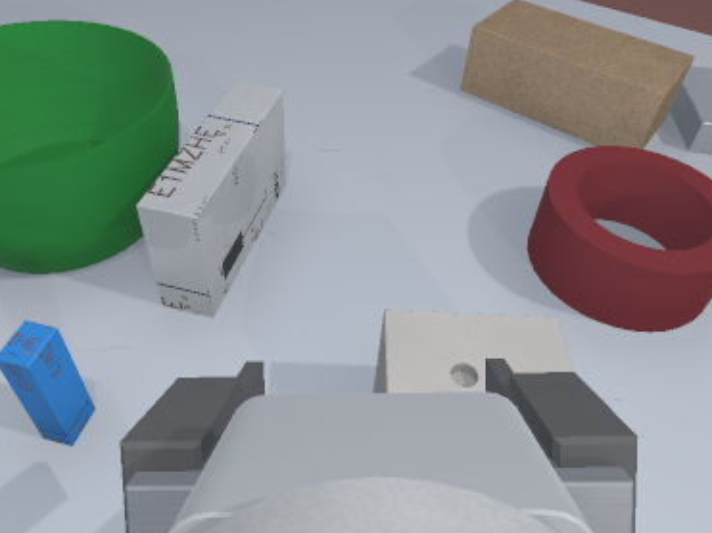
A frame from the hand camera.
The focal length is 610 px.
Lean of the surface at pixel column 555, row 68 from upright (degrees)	1 deg
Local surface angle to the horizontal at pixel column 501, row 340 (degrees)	0 deg
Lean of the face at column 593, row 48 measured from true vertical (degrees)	90 deg
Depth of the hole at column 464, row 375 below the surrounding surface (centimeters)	0.6 cm
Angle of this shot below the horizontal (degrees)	47 deg
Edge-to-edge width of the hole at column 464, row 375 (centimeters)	1.1 cm
